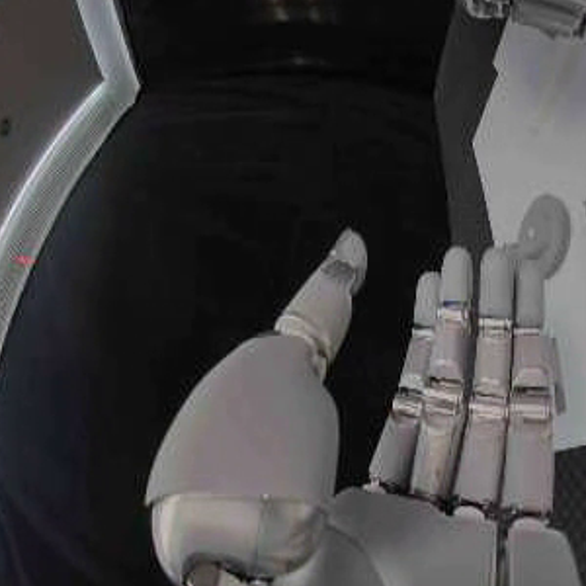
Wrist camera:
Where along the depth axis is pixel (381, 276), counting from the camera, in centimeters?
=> 79.3 cm
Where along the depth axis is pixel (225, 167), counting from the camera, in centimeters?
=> 107.8 cm
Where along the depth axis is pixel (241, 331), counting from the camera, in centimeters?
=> 82.0 cm
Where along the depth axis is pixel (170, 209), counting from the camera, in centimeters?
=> 106.4 cm
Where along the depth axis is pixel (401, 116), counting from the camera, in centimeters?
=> 102.2 cm
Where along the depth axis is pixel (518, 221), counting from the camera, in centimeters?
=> 18.4 cm
